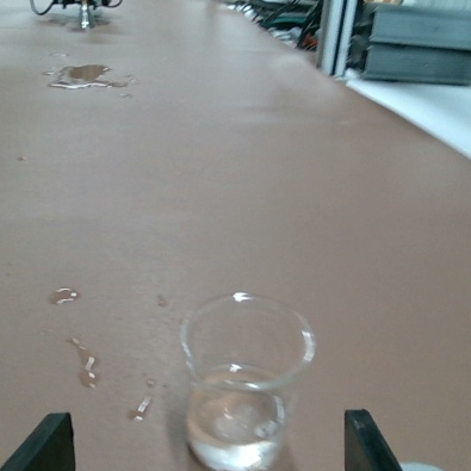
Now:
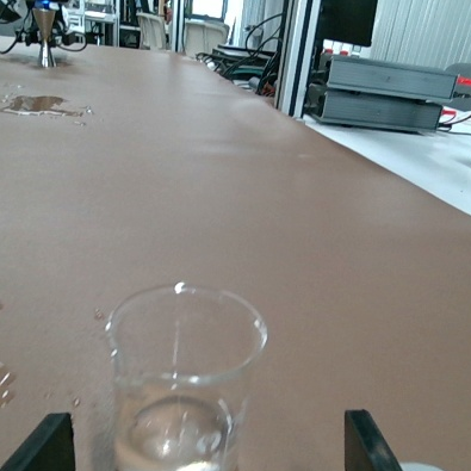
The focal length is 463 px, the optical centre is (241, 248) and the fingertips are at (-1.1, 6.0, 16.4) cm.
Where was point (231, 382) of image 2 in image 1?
[284, 386]
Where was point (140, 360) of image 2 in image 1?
[207, 361]
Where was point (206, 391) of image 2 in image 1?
[263, 390]
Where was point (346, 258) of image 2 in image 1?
[386, 237]
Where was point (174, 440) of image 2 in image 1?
[236, 424]
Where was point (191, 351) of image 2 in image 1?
[250, 352]
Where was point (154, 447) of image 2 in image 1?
[220, 428]
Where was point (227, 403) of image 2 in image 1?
[280, 398]
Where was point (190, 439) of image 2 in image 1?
[249, 424]
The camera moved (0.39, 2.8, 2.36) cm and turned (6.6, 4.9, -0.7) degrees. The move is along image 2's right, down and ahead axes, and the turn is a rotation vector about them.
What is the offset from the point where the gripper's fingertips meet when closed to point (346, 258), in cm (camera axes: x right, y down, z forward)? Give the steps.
Match in image 1: (386, 237)
Lens distortion: small
Corrected for the turn = (386, 237) rotated by (-6.6, -4.9, 0.7) degrees = (344, 292)
Shift in y = 292 - 258 = 34 px
Pixels from centre = 292 - 248 = 44 px
Depth = (focal length * move down - pixels from centre * move ahead) / shift = (463 * 2.8 - 44 * 2.36) / 34 = (1296.4 - 103.84) / 34 = 1192.56 / 34 = 35.1 cm
Right of the camera = (x - centre x) * depth / focal length = (346 - 241) * 35.1 / 463 = 8.0 cm
Down from the camera = (y - centre y) * depth / focal length = (258 - 248) * 35.1 / 463 = 0.8 cm
Offset = (right, down, depth) - fingertips = (8.0, 0.8, 35.1) - (-1.1, 6.0, 16.4) = (9.1, -5.2, 18.7) cm
Between the fingers? no
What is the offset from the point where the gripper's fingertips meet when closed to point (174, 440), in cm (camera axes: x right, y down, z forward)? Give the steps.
Match in image 1: (236, 424)
Lens distortion: small
Corrected for the turn = (236, 424) rotated by (-6.6, -4.9, 0.7) degrees = (192, 489)
Shift in y = 489 - 440 = 49 px
Pixels from centre = 489 - 248 = 241 px
Depth = (focal length * move down - pixels from centre * move ahead) / shift = (463 * 2.8 - 241 * 2.36) / 49 = (1296.4 - 568.76) / 49 = 727.64 / 49 = 14.8 cm
Right of the camera = (x - centre x) * depth / focal length = (174 - 241) * 14.8 / 463 = -2.1 cm
Down from the camera = (y - centre y) * depth / focal length = (440 - 248) * 14.8 / 463 = 6.1 cm
Offset = (right, down, depth) - fingertips = (-2.1, 6.1, 14.8) - (-1.1, 6.0, 16.4) = (-1.0, 0.1, -1.6) cm
Between the fingers? yes
